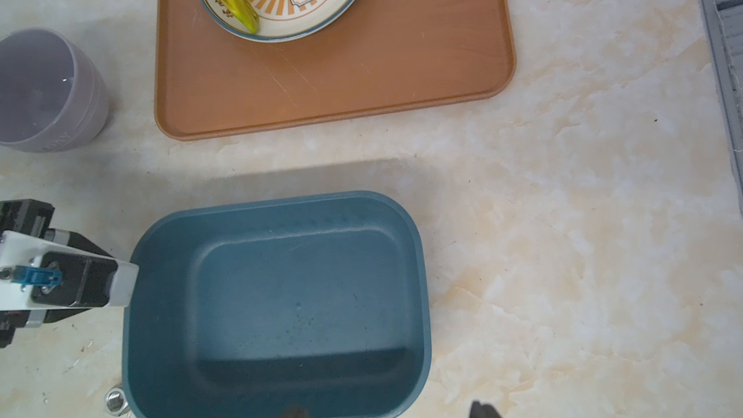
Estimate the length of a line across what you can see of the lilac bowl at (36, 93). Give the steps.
Physical span ≈ 11.9 cm
Opposite edges: (22, 30), (52, 152)
Apparent span = √((52 - 22)² + (152 - 30)²) = 126 px
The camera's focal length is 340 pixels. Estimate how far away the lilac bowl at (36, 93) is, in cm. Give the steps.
Depth = focal length · physical span / apparent span = 340 · 11.9 / 126 = 32.1 cm
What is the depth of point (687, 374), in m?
0.29
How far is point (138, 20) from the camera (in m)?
0.39
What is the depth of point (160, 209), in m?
0.35
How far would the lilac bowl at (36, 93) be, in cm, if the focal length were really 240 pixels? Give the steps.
Depth = focal length · physical span / apparent span = 240 · 11.9 / 126 = 22.7 cm
